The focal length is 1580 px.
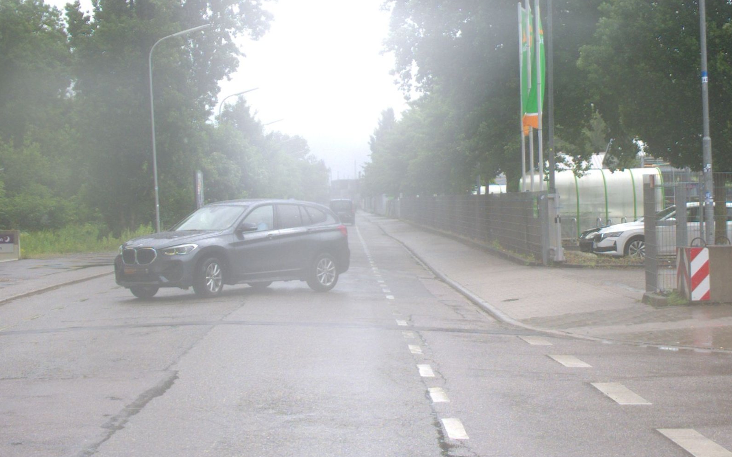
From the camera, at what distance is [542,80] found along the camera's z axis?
41.8 m

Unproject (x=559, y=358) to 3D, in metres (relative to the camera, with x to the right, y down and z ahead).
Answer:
(1.81, 1.21, 14.82)

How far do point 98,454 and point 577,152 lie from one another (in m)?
39.8

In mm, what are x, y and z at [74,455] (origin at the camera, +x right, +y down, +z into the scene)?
(-1595, 1235, 8687)

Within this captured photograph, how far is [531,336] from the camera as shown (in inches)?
680

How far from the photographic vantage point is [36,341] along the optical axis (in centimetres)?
1631

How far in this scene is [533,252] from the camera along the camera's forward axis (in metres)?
37.9

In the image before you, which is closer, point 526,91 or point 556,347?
point 556,347

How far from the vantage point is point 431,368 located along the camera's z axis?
13842mm

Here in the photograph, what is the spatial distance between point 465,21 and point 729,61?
17.7 metres

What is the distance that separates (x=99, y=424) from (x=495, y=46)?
135 feet

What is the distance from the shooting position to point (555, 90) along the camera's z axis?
40.6 meters

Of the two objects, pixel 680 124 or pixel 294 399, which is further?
pixel 680 124

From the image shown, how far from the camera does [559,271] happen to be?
95.3 ft

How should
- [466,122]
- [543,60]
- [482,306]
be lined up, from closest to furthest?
[482,306] < [543,60] < [466,122]

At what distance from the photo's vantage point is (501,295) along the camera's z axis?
24.8 metres

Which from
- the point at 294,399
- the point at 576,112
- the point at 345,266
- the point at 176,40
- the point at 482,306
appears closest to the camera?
the point at 294,399

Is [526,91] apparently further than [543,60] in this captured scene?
Yes

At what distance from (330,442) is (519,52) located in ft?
131

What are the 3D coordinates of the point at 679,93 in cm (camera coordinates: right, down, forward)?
(694, -298, 3492)

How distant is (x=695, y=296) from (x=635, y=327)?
268 centimetres

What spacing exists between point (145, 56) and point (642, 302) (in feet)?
201

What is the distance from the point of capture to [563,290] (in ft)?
79.7
